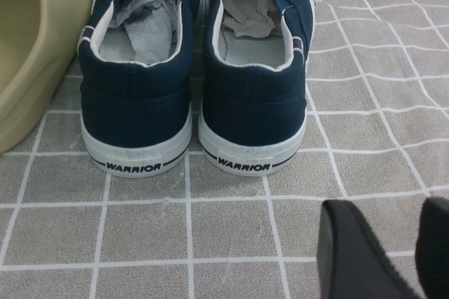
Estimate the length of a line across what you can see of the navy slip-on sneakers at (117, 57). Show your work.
Actual span ≈ 6.2 cm
Edge pixels: (78, 54), (190, 64)
Apparent span = √((190 − 78)² + (64 − 54)²) = 112 px
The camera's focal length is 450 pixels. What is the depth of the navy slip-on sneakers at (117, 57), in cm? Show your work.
Distance from the camera = focal length × actual span / apparent span = 450 × 6.2 / 112 = 24.9 cm
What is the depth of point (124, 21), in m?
0.338
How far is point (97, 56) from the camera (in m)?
0.240
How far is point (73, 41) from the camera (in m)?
0.351
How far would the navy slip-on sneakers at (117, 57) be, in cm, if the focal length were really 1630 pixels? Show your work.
Distance from the camera = focal length × actual span / apparent span = 1630 × 6.2 / 112 = 90.2 cm
